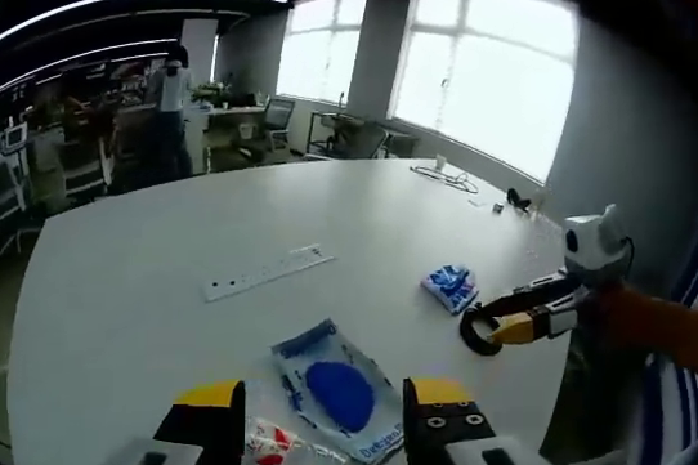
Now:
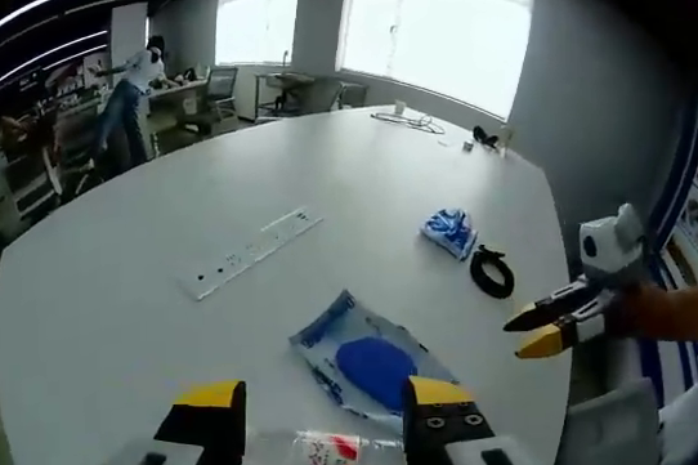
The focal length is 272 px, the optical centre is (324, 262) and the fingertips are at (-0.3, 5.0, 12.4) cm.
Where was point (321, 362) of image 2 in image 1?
[291, 372]
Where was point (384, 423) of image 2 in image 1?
[331, 436]
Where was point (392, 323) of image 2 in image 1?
[364, 356]
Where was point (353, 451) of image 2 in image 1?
[286, 444]
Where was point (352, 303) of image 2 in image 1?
[333, 330]
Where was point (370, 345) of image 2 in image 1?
[339, 370]
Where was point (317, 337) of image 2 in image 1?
[296, 351]
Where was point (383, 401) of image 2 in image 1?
[335, 418]
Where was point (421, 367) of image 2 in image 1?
[379, 399]
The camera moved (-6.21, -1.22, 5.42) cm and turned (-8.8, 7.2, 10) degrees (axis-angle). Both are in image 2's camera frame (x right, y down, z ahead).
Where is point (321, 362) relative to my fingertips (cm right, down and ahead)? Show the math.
In image 1: (291, 372)
Lens distortion: small
With the camera's turn undone = (291, 372) rotated by (8.8, -7.2, -10) degrees = (274, 334)
Shift in x = 274 - 321 = -47 px
Pixels from centre = 274 - 324 = -50 px
Depth = (focal length * move right - pixels from centre * move ahead) / shift = (272 * (-6.21) - (-50) * 5.42) / (-47) = (-1689.12 - (-271)) / (-47) = -1418.12 / (-47) = 30.2 cm
Right of the camera ≈ -0.4 cm
Down from the camera ≈ 11.7 cm
From the fingertips = (right, down, depth) - fingertips = (-0.4, 11.7, 30.2) - (-0.3, 5.0, 12.4) = (-0.1, 6.7, 17.8) cm
Is that point where the fingertips would close? no
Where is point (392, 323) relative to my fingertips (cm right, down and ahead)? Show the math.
In image 1: (364, 356)
Lens distortion: small
With the camera's turn undone = (364, 356) rotated by (8.8, -7.2, -10) degrees = (340, 306)
Shift in x = 340 - 392 = -52 px
Pixels from centre = 340 - 324 = 16 px
Depth = (focal length * move right - pixels from centre * move ahead) / shift = (272 * (-6.21) - 16 * 5.42) / (-52) = (-1689.12 - 86.72) / (-52) = -1775.84 / (-52) = 34.2 cm
Right of the camera ≈ 8.8 cm
Down from the camera ≈ 8.1 cm
From the fingertips = (right, down, depth) - fingertips = (8.8, 8.1, 34.2) - (-0.3, 5.0, 12.4) = (9.1, 3.1, 21.8) cm
Is that point where the fingertips would close? no
